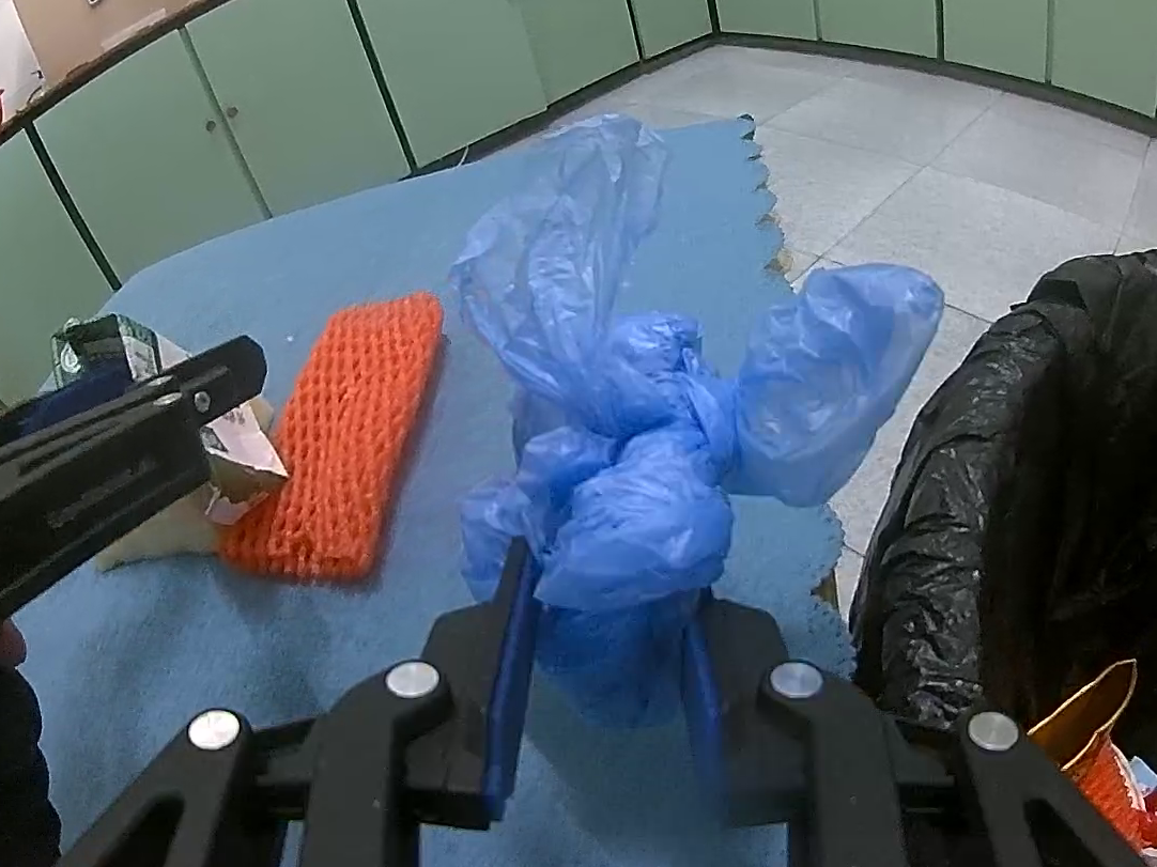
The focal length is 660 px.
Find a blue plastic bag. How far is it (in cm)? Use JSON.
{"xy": [634, 444], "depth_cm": 10.8}
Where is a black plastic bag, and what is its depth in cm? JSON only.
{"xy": [1151, 492], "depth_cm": 21.0}
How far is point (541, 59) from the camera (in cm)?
174.3
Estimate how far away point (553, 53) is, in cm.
176.0
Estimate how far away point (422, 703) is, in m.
0.070
